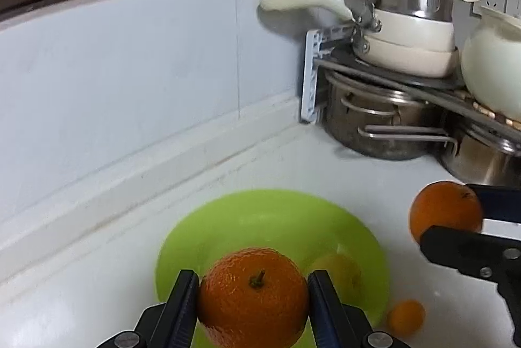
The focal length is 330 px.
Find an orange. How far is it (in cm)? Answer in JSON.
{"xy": [255, 300], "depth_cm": 9.8}
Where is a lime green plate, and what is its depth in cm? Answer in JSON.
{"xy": [299, 225], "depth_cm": 35.8}
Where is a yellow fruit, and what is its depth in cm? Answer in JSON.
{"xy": [341, 266], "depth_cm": 25.9}
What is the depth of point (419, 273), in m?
0.310
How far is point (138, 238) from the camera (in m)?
0.355
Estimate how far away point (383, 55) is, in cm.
41.1
